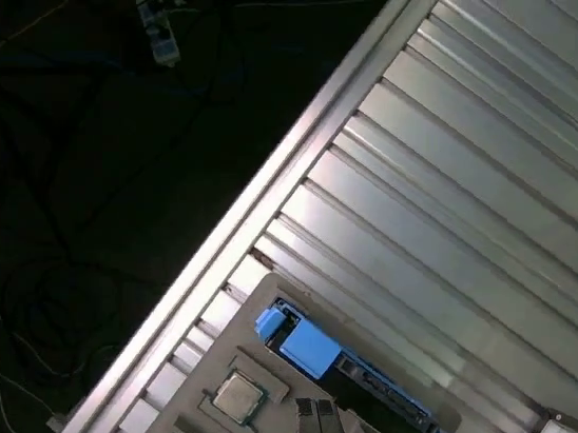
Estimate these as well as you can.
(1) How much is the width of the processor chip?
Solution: 3.5 cm
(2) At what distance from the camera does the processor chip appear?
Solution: 35.0 cm
